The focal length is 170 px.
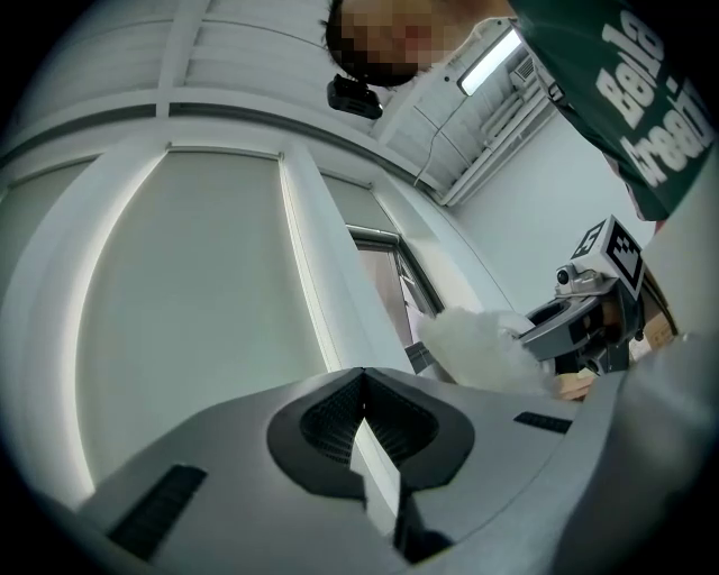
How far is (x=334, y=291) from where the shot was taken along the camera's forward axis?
1.472ft

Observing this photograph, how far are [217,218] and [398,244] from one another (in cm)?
111.6

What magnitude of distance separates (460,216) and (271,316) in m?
2.662

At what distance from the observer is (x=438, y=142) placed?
149.0 cm

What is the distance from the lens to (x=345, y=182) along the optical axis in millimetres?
1301

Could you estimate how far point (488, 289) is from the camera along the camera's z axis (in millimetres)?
1094

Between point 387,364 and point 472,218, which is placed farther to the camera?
point 472,218

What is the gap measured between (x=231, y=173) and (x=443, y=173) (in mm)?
2424

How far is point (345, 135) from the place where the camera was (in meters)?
1.060

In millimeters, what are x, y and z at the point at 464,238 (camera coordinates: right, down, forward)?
(1070, -511, 1558)

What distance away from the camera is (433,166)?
180.2 cm

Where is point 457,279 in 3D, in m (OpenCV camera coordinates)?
(0.597, -0.055, 0.961)

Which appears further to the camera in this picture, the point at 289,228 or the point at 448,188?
the point at 448,188

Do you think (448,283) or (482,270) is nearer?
(448,283)

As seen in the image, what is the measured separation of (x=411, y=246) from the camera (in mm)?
1210

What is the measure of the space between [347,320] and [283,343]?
20.1 centimetres

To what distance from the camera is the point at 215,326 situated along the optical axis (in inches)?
14.13
